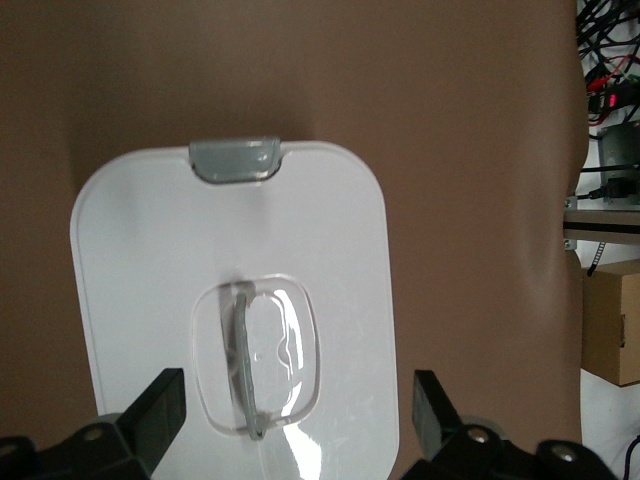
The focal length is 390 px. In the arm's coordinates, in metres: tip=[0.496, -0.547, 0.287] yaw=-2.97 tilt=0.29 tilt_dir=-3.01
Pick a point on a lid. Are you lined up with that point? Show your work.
Lid: at (247, 282)
Where the gripper would land: (257, 307)
Offset right in the picture ≈ -0.008 m
Offset up in the picture ≈ 0.021 m
Picture right, in the arm's axes = (cos(yaw), sin(yaw)) = (cos(-2.97), sin(-2.97)) = (-0.985, -0.171)
Picture up, in the arm's axes = (-sin(yaw), cos(yaw)) = (0.171, -0.985)
Move = offset right × picture right + offset up × picture up = -0.008 × (-0.985, -0.171) + 0.021 × (0.171, -0.985) = (0.011, -0.019) m
Target = tip + move = (0.496, -0.547) + (0.011, -0.019) = (0.507, -0.566) m
Length of the move = √(0.011² + (-0.019)²) = 0.022 m
Lined up (within 0.02 m)? 0.022 ≥ 0.02, so no
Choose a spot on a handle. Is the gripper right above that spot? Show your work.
Handle: at (254, 422)
Where the gripper would land: (257, 307)
Offset right in the picture ≈ -0.008 m
Offset up in the picture ≈ -0.087 m
Picture right, in the arm's axes = (cos(yaw), sin(yaw)) = (cos(-2.97), sin(-2.97)) = (-0.985, -0.171)
Picture up, in the arm's axes = (-sin(yaw), cos(yaw)) = (0.171, -0.985)
Move = offset right × picture right + offset up × picture up = -0.008 × (-0.985, -0.171) + (-0.087) × (0.171, -0.985) = (-0.007, 0.087) m
Target = tip + move = (0.496, -0.547) + (-0.007, 0.087) = (0.489, -0.460) m
Length of the move = √((-0.007)² + 0.087²) = 0.087 m
Lined up (within 0.02 m)? 0.087 ≥ 0.02, so no
